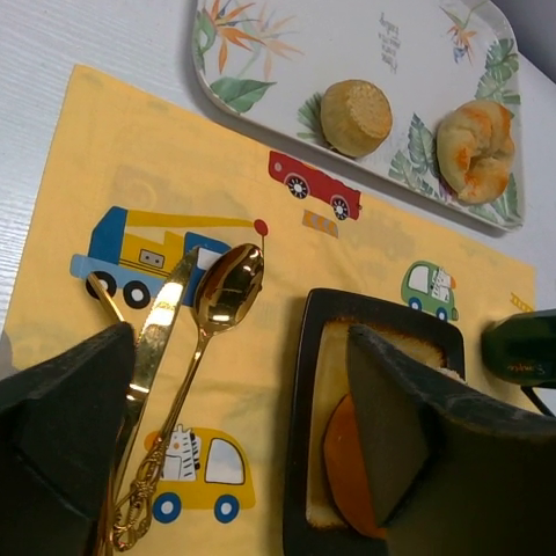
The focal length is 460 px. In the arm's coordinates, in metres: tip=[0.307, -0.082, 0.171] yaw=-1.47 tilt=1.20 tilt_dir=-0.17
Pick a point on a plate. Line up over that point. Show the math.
Plate: pixel (314, 529)
Going straight down, the gripper lands at: (101, 358)
Gap right in the image ≈ 0.152 m
Gap up in the image ≈ -0.114 m
Image right, in the arm's axes = (cos(yaw), sin(yaw)) = (cos(-1.47), sin(-1.47)) = (0.101, -0.995)
Image up, in the arm's axes = (-sin(yaw), cos(yaw)) = (0.995, 0.101)
Move = gap right × image right + gap up × image up = 0.152 × (0.101, -0.995) + (-0.114) × (0.995, 0.101) = (-0.098, -0.163) m
New position = tip + move = (0.307, -0.082) + (-0.098, -0.163) = (0.209, -0.245) m
Distance to move = √((-0.098)² + (-0.163)²) = 0.190 m
Lined up to begin with (within 0.02 m)? 0.190 ≥ 0.02, so no
